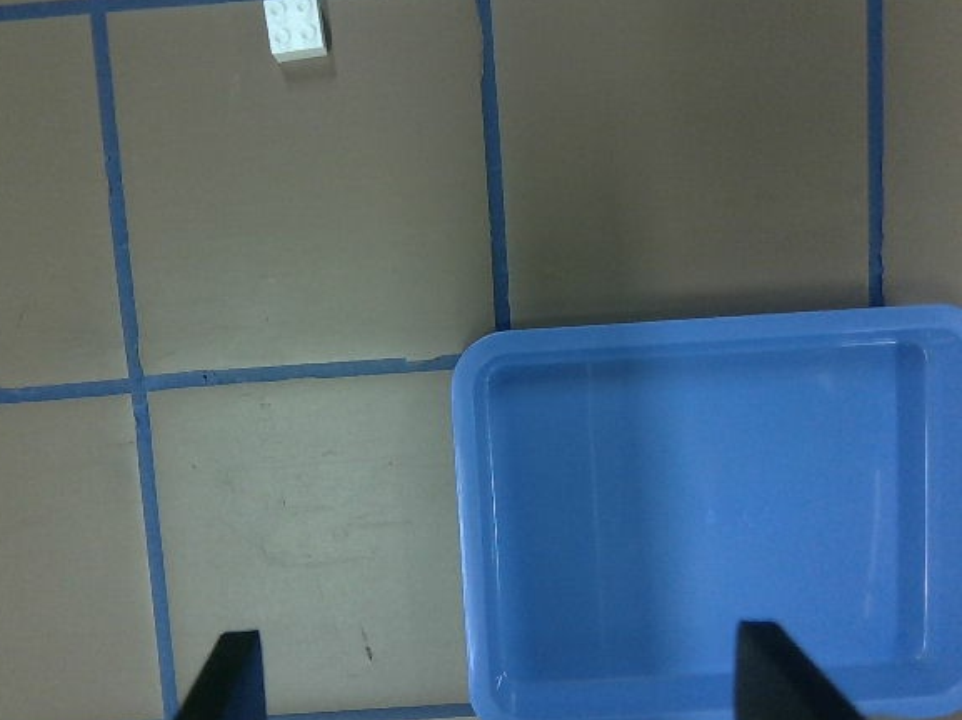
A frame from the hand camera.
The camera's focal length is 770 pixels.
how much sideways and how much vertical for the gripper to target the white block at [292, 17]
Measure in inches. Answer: 4 inches left / 9 inches up
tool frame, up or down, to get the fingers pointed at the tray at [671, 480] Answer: down
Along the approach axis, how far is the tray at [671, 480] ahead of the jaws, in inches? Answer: 13 inches
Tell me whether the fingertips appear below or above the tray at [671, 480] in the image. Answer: below
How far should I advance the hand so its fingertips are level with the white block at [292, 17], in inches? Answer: 13 inches
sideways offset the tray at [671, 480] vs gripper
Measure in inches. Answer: 6 inches right
